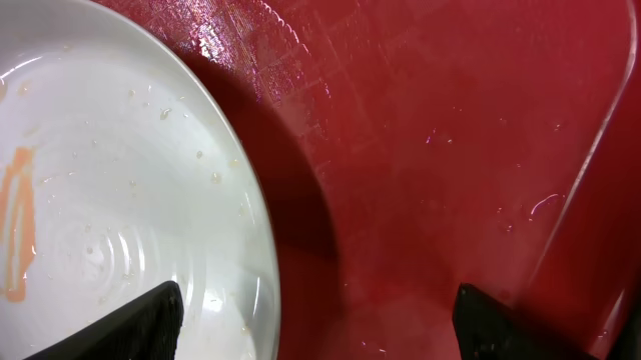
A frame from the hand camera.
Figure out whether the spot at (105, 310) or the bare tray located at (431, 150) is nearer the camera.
Depth-wise, of the bare tray located at (431, 150) and the spot at (105, 310), the nearer is the bare tray located at (431, 150).
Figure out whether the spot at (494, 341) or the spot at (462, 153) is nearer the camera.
Depth-wise, of the spot at (462, 153) and the spot at (494, 341), the nearer is the spot at (494, 341).
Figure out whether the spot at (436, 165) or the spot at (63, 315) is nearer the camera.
Depth-wise, of the spot at (63, 315) and the spot at (436, 165), the nearer is the spot at (436, 165).
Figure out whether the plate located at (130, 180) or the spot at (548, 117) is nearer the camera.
Depth-wise, of the spot at (548, 117) and the plate located at (130, 180), the nearer is the spot at (548, 117).
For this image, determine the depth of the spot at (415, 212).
The spot at (415, 212) has a depth from the camera of 10.1 cm.
